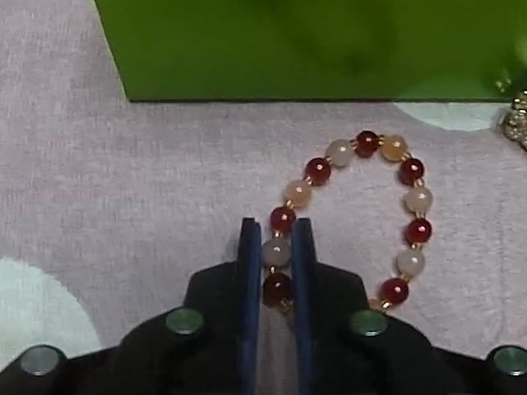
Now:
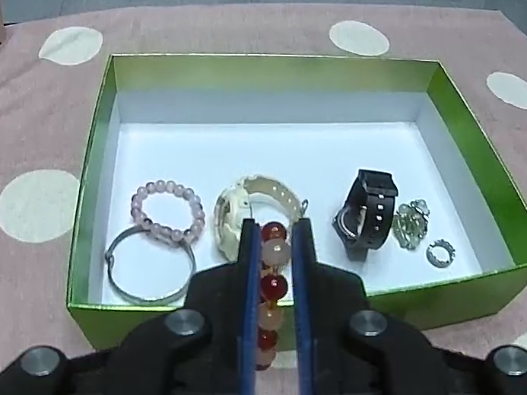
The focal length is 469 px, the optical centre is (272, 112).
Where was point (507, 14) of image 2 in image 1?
out of view
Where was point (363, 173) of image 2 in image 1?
out of view
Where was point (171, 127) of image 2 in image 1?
out of view
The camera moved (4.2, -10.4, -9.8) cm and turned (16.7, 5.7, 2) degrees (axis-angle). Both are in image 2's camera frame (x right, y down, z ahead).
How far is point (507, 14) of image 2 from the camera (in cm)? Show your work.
Match in image 1: out of view, so can't triangulate
Depth by eye ≈ 170.6 cm
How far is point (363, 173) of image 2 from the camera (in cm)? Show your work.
Match in image 1: out of view, so can't triangulate
Depth by eye ≈ 29.9 cm
